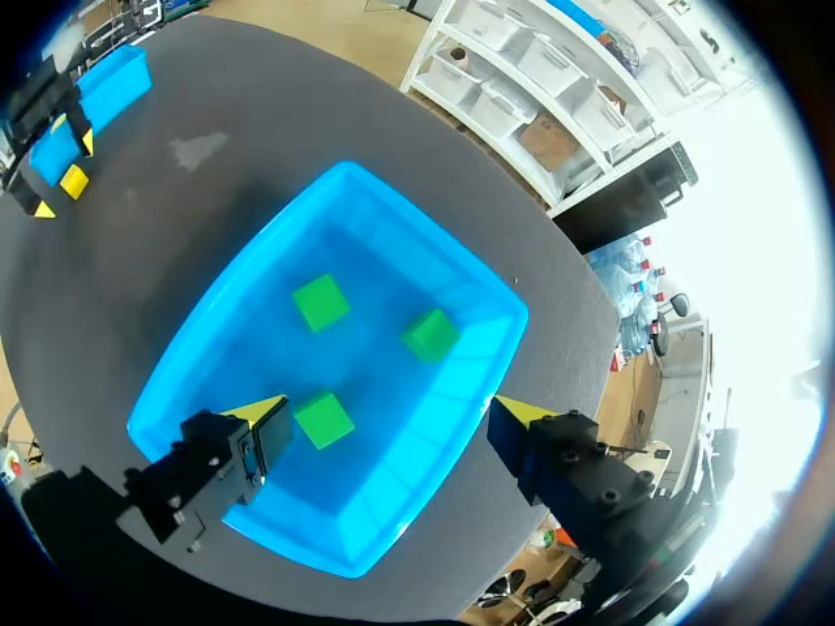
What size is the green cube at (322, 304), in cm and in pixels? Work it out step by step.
True size ~ 3.0 cm
Endpoints: (310, 283), (333, 323)
Apparent size = sqrt((333 - 310)**2 + (323 - 283)**2) = 46 px
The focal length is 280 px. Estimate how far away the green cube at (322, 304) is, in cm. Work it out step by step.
Depth = focal length * true size / apparent size = 280 * 3.0 / 46 = 18.3 cm
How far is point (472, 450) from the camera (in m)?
0.221
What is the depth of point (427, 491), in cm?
13.4
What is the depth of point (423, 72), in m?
1.115
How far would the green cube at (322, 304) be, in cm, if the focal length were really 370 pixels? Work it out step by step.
Depth = focal length * true size / apparent size = 370 * 3.0 / 46 = 24.1 cm
